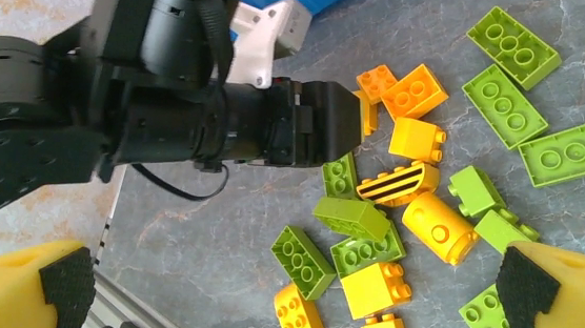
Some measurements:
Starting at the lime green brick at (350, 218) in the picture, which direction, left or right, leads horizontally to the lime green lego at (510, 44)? right
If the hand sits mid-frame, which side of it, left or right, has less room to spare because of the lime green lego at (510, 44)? right
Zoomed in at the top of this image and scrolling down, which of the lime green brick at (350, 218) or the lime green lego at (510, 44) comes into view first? the lime green lego
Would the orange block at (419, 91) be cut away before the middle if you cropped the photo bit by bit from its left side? no
